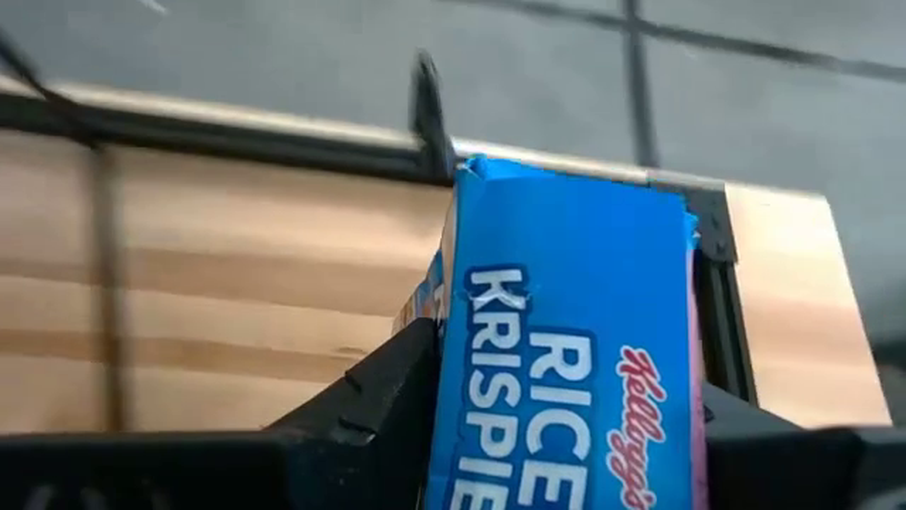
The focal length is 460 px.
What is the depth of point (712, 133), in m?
1.582
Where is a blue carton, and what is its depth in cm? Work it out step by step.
Location: (555, 288)
Edge pixels: (442, 333), (688, 332)
Size in pixels = √((688 - 442)² + (333 - 332)²) = 246 px
True size ≈ 3.6 cm
Depth = focal length · true size / size in pixels = 460 · 3.6 / 246 = 6.7 cm
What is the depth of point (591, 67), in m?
1.619
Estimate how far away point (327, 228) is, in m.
0.309
